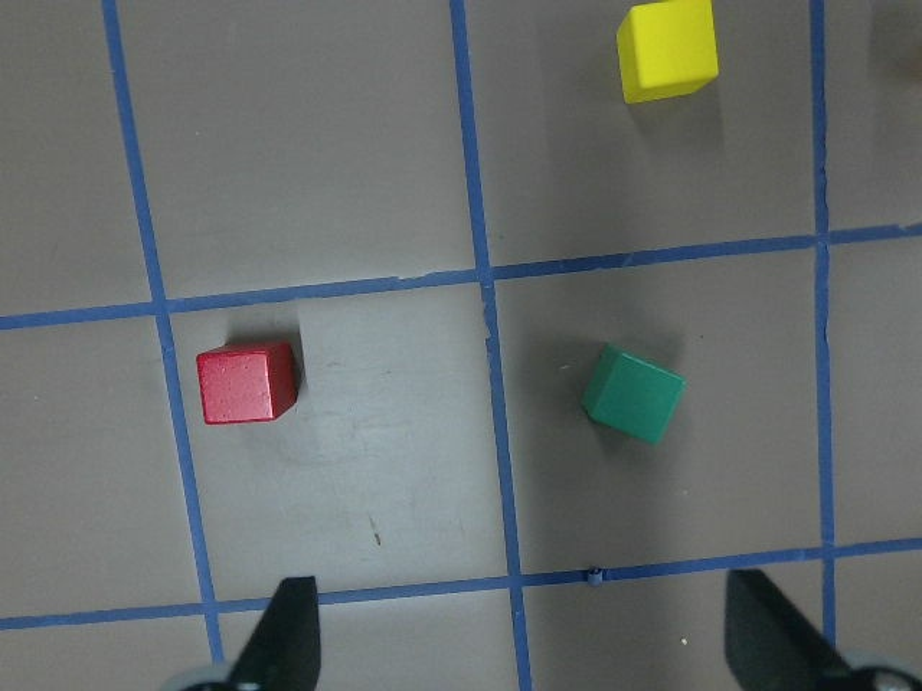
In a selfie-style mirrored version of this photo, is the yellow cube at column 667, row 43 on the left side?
yes
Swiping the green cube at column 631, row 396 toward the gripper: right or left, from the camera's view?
left
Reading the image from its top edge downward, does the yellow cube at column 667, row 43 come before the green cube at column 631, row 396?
yes
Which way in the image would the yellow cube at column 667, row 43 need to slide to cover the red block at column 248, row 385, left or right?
left
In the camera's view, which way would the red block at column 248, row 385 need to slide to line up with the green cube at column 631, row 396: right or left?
right
